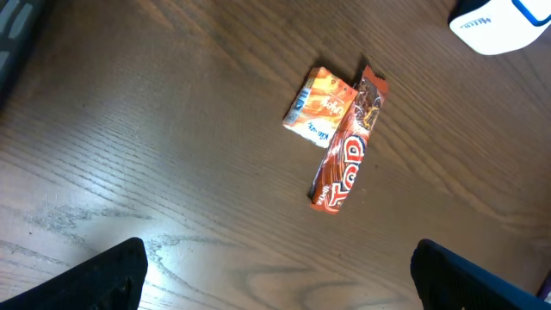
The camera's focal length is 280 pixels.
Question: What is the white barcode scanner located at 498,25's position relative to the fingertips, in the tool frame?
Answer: 25.4 cm to the right, 6.7 cm up, 28.3 cm forward.

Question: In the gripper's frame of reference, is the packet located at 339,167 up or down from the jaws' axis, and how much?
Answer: 8.4 cm down.

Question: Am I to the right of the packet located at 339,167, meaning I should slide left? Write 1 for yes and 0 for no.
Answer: 0

